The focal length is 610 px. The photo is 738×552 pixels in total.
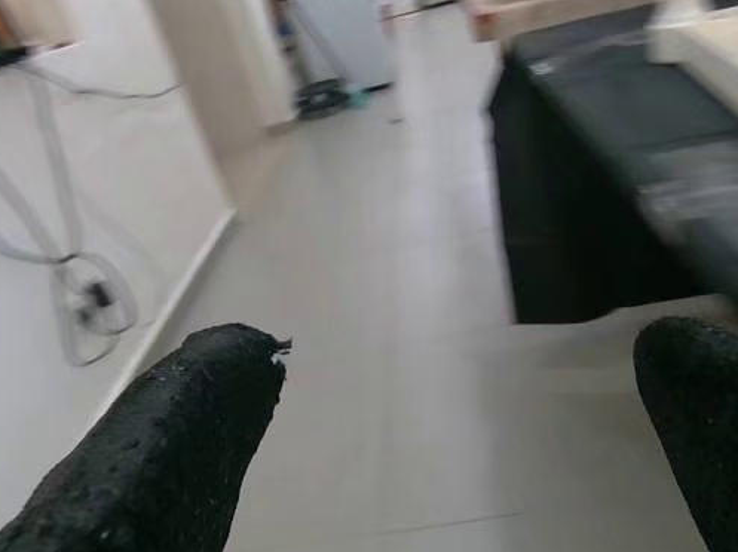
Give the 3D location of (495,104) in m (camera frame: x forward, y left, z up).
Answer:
(0.996, -0.210, 0.284)

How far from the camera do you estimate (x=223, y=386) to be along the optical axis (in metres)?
0.082

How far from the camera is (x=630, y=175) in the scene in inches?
16.52

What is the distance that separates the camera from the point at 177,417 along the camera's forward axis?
72 millimetres

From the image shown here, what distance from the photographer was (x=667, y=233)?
357mm

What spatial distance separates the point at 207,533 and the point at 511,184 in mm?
1017

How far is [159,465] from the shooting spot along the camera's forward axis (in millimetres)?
66

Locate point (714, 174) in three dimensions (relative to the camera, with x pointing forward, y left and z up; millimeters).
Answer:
(383, -227, 67)

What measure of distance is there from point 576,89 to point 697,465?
23.90 inches

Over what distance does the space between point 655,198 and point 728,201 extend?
43mm

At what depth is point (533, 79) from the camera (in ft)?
2.374

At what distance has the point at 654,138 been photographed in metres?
0.461

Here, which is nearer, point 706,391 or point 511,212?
point 706,391

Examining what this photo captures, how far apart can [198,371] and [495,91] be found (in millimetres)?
990

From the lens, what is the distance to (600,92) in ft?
1.931

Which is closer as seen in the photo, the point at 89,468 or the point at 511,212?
the point at 89,468

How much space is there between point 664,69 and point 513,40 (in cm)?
34.6

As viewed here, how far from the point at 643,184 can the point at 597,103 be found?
0.197m

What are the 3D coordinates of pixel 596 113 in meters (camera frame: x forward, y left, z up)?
(0.543, -0.208, 0.149)

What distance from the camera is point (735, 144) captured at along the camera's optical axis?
41.3cm
